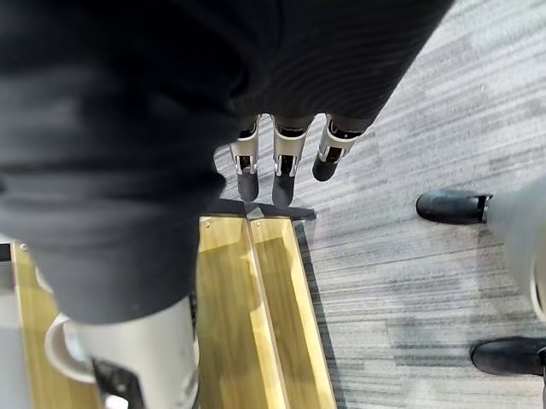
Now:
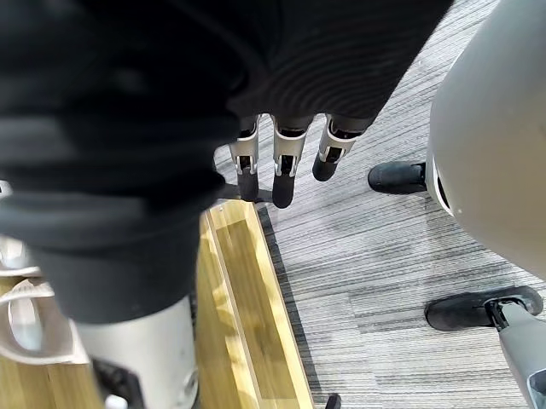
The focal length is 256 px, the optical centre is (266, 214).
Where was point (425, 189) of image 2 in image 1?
[480, 222]
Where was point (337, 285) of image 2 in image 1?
[374, 311]
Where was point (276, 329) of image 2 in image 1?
[308, 351]
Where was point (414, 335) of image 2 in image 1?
[455, 374]
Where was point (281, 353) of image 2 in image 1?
[311, 375]
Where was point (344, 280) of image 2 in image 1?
[381, 308]
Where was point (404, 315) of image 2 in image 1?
[447, 352]
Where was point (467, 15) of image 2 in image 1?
[537, 40]
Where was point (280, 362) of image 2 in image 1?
[308, 384]
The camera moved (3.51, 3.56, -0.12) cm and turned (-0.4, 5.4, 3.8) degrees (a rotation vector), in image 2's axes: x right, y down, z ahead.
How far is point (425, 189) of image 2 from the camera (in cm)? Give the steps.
Same point in image 1: (480, 222)
Lens distortion: small
Without the rotation = (480, 222) rotated by (0.4, -5.4, -3.8) degrees = (442, 207)
Shift in y = 207 - 189 = 18 px
Pixels from centre = 207 - 214 = -7 px
Depth = (focal length * move down - pixels from centre * move ahead) / shift = (256 * 3.56 - (-7) * (-0.12)) / 18 = (911.36 - 0.84) / 18 = 910.52 / 18 = 50.6 cm
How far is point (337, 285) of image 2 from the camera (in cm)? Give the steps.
Same point in image 1: (374, 311)
Lens distortion: small
Without the rotation = (374, 311) rotated by (0.4, -5.4, -3.8) degrees = (352, 299)
Shift in x = 352 - 337 = 15 px
Pixels from centre = 352 - 266 = 86 px
Depth = (focal length * move right - pixels from centre * move ahead) / shift = (256 * 3.51 - 86 * (-0.12)) / 15 = (898.56 - (-10.32)) / 15 = 908.88 / 15 = 60.6 cm
